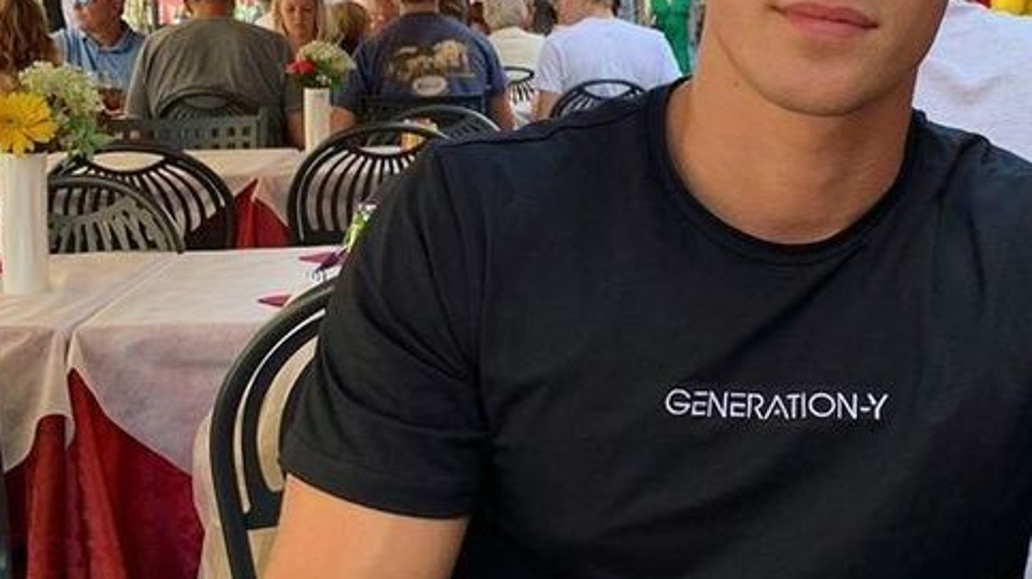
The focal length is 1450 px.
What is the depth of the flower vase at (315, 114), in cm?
652.0
